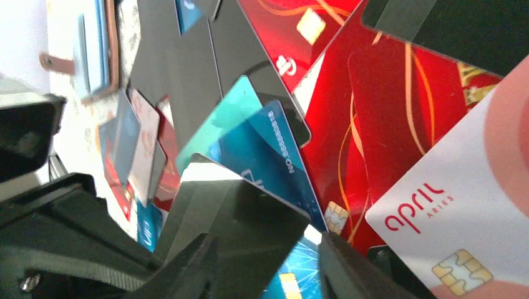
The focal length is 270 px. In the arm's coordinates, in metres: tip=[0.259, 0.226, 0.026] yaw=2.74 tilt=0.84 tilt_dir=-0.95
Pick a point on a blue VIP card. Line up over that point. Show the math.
Blue VIP card: at (239, 104)
Going straight down, the gripper lands at: (288, 239)
Gap right in the image ≈ -0.036 m
Gap up in the image ≈ 0.056 m
Image right, in the arm's axes = (cos(yaw), sin(yaw)) = (cos(2.74), sin(2.74)) = (-0.920, 0.391)
Image up, in the arm's axes = (-sin(yaw), cos(yaw)) = (-0.391, -0.920)
Move = gap right · image right + gap up · image up = -0.036 · (-0.920, 0.391) + 0.056 · (-0.391, -0.920) = (0.011, -0.066) m
New position = tip + move = (0.259, 0.226) + (0.011, -0.066) = (0.270, 0.160) m
Distance to move = √(0.011² + (-0.066)²) = 0.067 m
Lined up before the move (within 0.02 m)? 0.067 ≥ 0.02, so no
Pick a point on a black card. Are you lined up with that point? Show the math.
Black card: at (473, 30)
Going straight down, the gripper lands at: (288, 239)
Gap right in the image ≈ 0.054 m
Gap up in the image ≈ 0.064 m
Image right, in the arm's axes = (cos(yaw), sin(yaw)) = (cos(2.74), sin(2.74)) = (-0.920, 0.391)
Image up, in the arm's axes = (-sin(yaw), cos(yaw)) = (-0.391, -0.920)
Move = gap right · image right + gap up · image up = 0.054 · (-0.920, 0.391) + 0.064 · (-0.391, -0.920) = (-0.075, -0.038) m
New position = tip + move = (0.259, 0.226) + (-0.075, -0.038) = (0.184, 0.188) m
Distance to move = √((-0.075)² + (-0.038)²) = 0.084 m
Lined up (within 0.02 m)? 0.084 ≥ 0.02, so no
